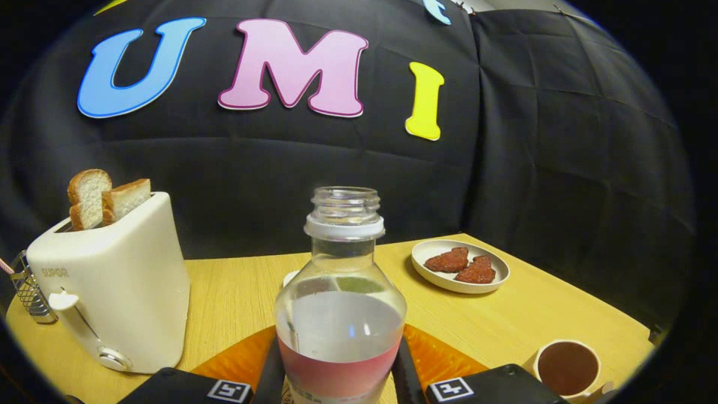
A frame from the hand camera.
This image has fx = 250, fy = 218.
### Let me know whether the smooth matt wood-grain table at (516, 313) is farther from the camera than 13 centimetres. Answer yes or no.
Yes

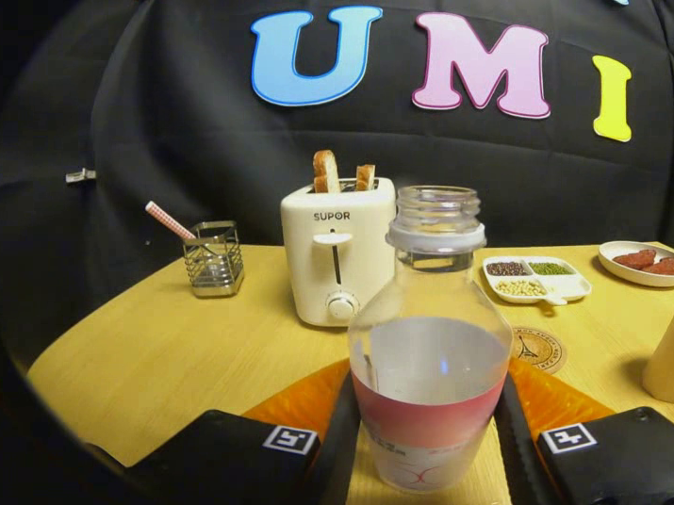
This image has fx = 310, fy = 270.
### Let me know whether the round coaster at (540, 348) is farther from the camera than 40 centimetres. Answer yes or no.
No

